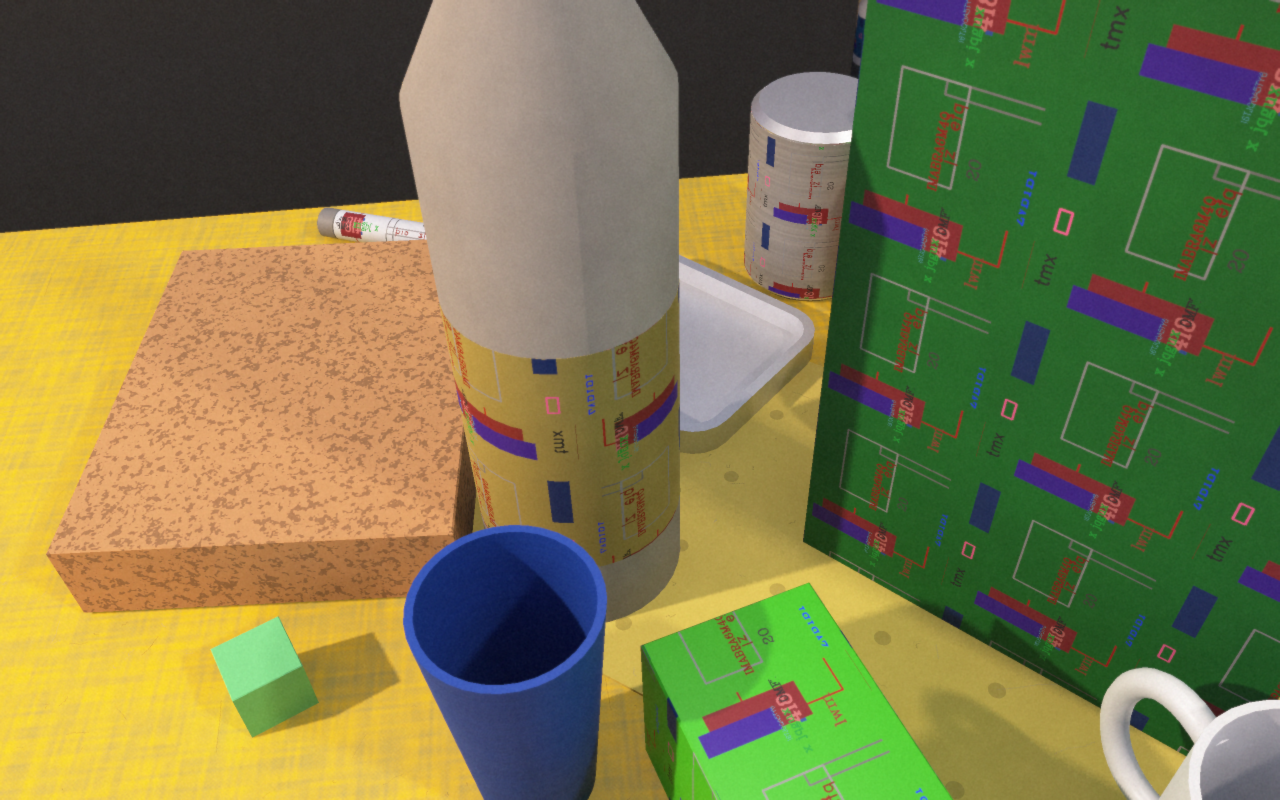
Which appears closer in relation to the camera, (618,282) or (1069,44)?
(1069,44)

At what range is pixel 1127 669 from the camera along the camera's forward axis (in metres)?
0.413

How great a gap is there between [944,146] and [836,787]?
0.202m

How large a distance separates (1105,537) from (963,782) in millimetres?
111

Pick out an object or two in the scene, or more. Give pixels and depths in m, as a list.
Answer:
- cup (511, 635): 0.401 m
- block (264, 676): 0.427 m

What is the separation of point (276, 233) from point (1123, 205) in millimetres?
540

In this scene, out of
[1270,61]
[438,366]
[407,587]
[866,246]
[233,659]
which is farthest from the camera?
[438,366]

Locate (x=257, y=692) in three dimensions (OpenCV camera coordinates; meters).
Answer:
(-0.150, 0.115, 0.424)

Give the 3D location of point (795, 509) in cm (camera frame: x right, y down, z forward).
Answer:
(7.4, 5.2, 51.6)

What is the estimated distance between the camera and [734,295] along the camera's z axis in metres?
0.618

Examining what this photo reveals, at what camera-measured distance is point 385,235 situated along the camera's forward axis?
667 millimetres

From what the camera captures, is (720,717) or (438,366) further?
(438,366)

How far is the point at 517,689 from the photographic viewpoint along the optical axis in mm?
324

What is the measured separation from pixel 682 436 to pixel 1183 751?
0.826 feet

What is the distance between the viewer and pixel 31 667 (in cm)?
46.6

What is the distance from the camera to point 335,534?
0.457 m

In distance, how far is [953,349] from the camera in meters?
0.379

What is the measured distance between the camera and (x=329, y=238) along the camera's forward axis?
2.267 ft
